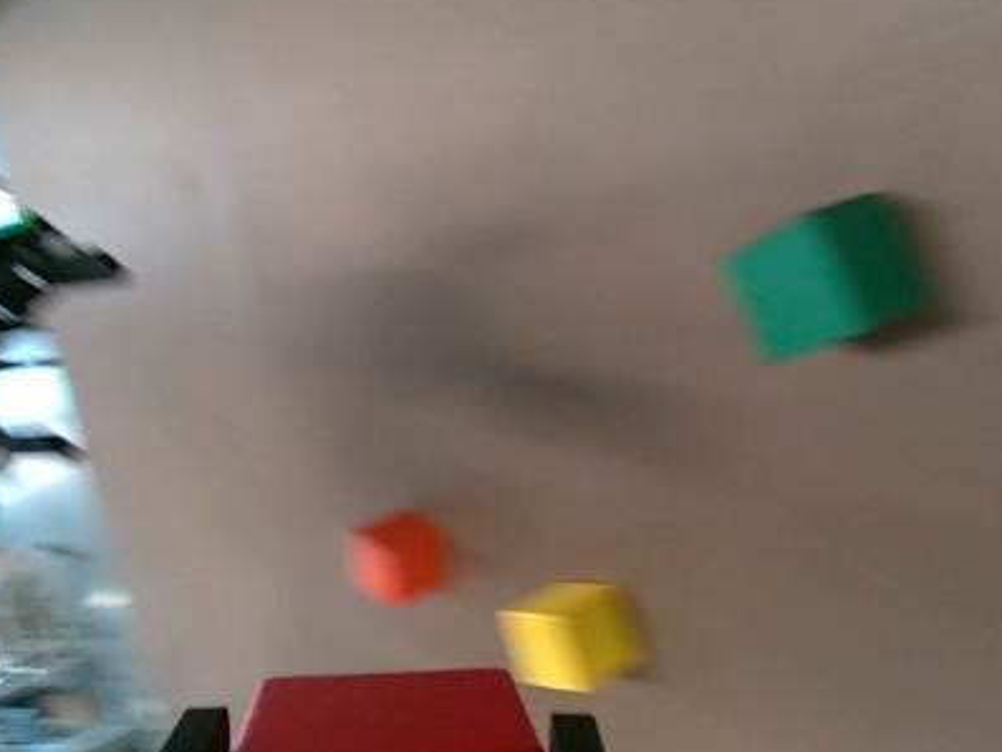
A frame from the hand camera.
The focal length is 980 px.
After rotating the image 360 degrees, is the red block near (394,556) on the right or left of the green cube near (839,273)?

Left

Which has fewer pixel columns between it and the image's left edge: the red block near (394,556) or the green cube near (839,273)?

The red block

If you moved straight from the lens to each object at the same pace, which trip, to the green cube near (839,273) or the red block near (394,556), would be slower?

The red block

